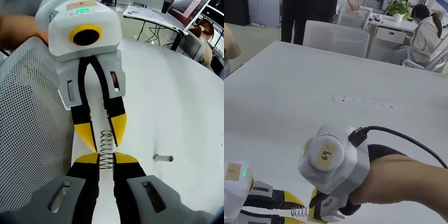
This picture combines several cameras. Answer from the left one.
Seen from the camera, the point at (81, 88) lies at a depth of 0.108 metres.
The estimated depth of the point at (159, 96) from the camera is 0.246 metres.
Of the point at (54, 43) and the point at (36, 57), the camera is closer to the point at (54, 43).
